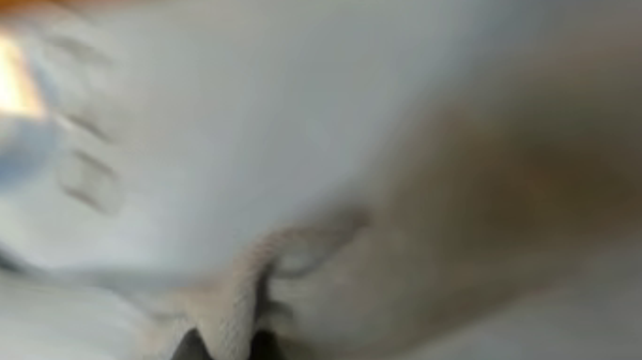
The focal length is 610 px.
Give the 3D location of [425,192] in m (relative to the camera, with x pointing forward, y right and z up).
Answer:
(0.169, 0.027, -0.003)

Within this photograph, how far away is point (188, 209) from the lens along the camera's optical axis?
0.174 meters

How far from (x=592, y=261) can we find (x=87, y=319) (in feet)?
0.475

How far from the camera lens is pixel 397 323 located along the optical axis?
0.176 meters

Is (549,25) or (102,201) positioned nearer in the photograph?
(549,25)

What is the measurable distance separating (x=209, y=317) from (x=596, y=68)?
0.402ft

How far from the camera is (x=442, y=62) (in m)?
0.158

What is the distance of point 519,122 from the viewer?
0.161 meters

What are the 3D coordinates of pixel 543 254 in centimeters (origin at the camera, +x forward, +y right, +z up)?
(16.7, 5.6, -1.9)

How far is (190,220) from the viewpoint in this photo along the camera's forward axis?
175 millimetres

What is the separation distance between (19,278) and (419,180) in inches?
5.08

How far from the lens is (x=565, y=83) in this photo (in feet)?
0.516

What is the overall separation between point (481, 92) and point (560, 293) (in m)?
0.055

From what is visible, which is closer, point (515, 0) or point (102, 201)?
point (515, 0)

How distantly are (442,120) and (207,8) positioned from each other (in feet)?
0.225

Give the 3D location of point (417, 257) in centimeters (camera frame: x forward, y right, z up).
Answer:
(17.3, 2.5, -2.1)

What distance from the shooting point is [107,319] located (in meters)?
0.186

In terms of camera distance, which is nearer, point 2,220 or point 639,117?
point 639,117

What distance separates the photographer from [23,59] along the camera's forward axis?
17.4 cm

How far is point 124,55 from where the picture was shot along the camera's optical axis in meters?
0.167

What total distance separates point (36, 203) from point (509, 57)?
14.1 cm
